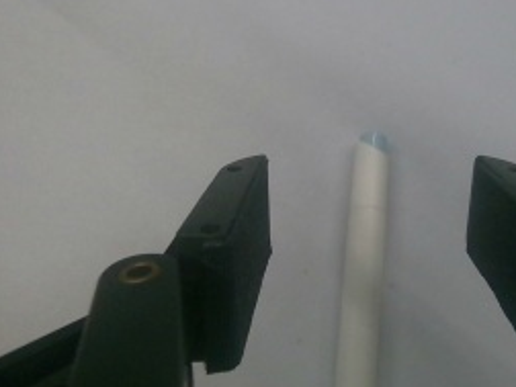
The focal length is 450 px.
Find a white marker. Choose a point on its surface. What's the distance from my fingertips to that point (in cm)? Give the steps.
Where the fingertips would meet: at (358, 187), depth ≈ 11.2 cm
White marker: at (367, 218), depth ≈ 14.8 cm
Forward = object depth − fingertip depth = 14.8 − 11.2 = 3.6 cm
Right of the fingertips ≈ 0.6 cm
Down from the fingertips ≈ 1.2 cm
Total distance = √(forward² + right² + down²) = √(3.6² + 0.6² + 1.2²) = 3.8 cm
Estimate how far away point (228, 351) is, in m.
0.069
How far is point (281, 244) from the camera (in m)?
0.154
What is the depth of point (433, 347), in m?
0.144
